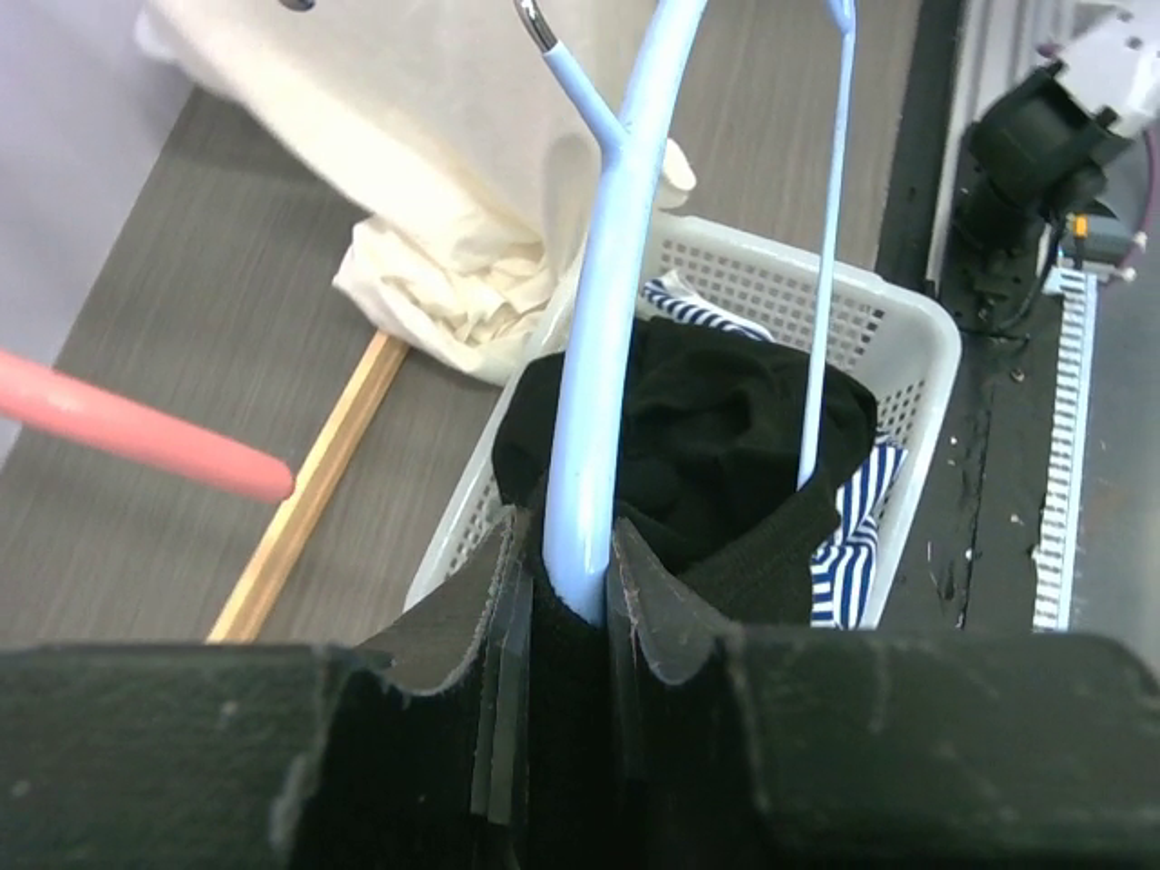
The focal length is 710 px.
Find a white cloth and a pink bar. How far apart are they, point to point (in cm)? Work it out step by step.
White cloth: at (425, 107), depth ~ 43.8 cm
Pink bar: at (55, 403), depth ~ 14.7 cm
Offset in the image plane ~ 19.8 cm
Depth offset = 43.8 - 14.7 = 29.1 cm
Total distance = sqrt(offset in the image plane**2 + depth offset**2) = sqrt(19.8**2 + 29.1**2) = 35.2 cm
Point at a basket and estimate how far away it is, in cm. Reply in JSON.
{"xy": [892, 336], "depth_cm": 48.9}
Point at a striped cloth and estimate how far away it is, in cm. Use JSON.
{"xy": [843, 562], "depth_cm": 40.1}
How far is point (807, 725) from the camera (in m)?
0.032
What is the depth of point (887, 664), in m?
0.033
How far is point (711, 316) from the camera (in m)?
0.496
